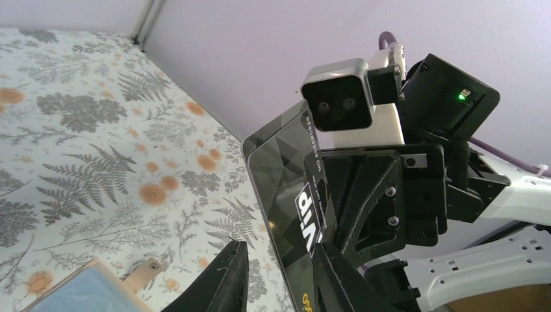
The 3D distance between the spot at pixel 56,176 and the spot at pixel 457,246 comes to 0.833 m.
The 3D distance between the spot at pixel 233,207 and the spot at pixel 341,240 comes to 0.404 m.
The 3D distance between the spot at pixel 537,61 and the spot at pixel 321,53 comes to 0.412 m.
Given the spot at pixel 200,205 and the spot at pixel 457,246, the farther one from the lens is the spot at pixel 457,246.
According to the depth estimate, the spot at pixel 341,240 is 0.143 m from the camera.
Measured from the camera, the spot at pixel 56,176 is 0.360 m away.
